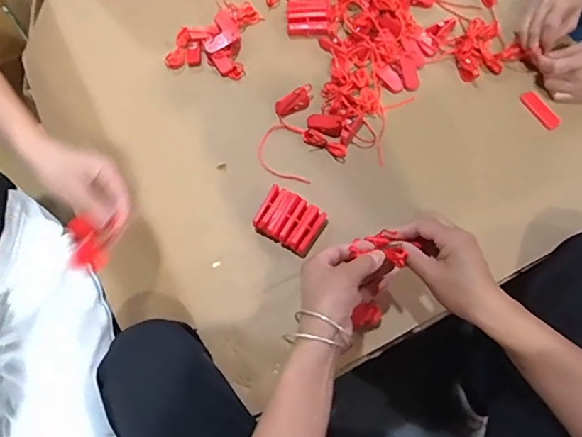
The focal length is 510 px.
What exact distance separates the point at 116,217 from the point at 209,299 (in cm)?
15.2

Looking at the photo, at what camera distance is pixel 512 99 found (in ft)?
2.273

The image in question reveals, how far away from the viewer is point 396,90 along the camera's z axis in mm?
703

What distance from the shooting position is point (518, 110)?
688 millimetres

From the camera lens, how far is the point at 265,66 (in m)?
0.727

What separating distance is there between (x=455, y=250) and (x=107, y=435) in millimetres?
399

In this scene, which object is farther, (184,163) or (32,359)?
(184,163)

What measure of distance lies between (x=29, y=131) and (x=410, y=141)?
0.454 meters

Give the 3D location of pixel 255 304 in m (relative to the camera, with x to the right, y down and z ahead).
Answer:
(-0.042, 0.103, 0.612)

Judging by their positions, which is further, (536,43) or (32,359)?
(536,43)

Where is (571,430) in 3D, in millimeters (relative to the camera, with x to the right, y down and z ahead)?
(251, 189, 457)

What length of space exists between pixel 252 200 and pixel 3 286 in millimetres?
338

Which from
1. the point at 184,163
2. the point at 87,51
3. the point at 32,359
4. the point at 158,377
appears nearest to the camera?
the point at 158,377

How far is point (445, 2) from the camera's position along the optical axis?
757 millimetres

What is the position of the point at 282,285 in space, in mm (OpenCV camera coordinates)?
(-10, 82, 621)

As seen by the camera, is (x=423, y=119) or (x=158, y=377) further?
(x=423, y=119)

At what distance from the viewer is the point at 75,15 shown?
775 mm

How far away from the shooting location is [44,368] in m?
0.579

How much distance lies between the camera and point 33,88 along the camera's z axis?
0.834 meters

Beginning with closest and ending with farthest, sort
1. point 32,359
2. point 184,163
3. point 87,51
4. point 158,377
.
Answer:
point 158,377
point 32,359
point 184,163
point 87,51

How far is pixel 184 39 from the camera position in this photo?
0.734 meters

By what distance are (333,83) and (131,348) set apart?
1.395 ft

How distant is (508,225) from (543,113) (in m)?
0.171
